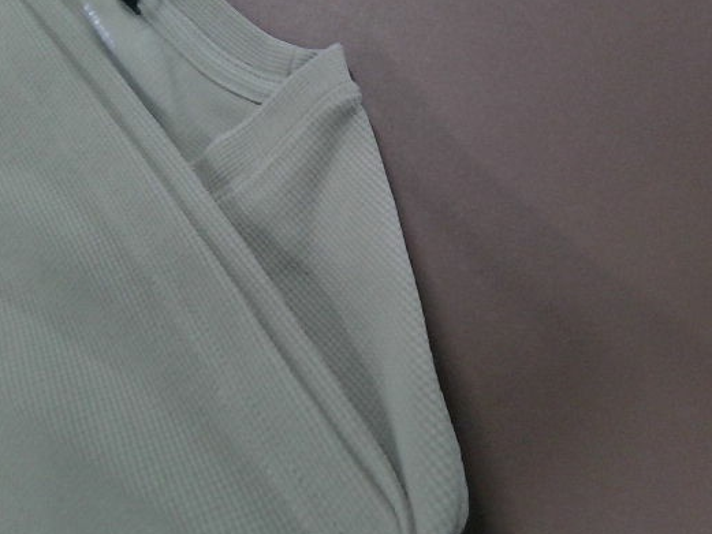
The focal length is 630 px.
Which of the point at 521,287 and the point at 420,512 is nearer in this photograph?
the point at 420,512

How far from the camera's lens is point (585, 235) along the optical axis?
214 millimetres

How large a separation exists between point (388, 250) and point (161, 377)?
0.090 metres

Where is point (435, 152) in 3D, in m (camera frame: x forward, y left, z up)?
(0.224, -0.028, 0.041)

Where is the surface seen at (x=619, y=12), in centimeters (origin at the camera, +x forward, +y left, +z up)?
(22.0, -9.3, 9.0)

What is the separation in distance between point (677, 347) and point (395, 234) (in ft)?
0.327

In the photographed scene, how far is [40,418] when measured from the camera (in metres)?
0.230

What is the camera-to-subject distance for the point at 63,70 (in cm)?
25.0

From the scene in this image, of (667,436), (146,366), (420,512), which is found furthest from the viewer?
(146,366)

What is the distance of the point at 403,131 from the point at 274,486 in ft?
0.420

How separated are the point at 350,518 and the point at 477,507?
49 millimetres

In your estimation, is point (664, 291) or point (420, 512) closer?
point (420, 512)

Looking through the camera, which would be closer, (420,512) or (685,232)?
(420,512)

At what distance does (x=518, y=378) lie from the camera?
0.212 metres

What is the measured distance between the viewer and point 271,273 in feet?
0.743

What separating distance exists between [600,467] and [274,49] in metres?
0.187

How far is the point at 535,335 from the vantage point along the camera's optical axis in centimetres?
21.3

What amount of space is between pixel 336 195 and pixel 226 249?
4.4cm

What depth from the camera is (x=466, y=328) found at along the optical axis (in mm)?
216

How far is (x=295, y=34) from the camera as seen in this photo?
0.238 m

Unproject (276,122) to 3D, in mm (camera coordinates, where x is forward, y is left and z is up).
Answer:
(233, 29, 54)

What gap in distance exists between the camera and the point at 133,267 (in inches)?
9.08

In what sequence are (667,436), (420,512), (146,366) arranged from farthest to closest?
(146,366), (667,436), (420,512)
